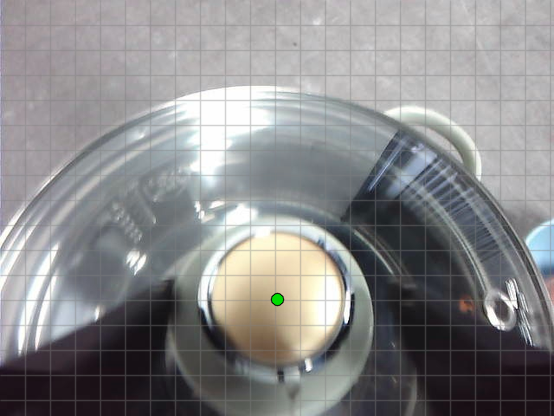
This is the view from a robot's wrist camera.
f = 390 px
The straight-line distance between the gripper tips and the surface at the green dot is 1.5 cm.
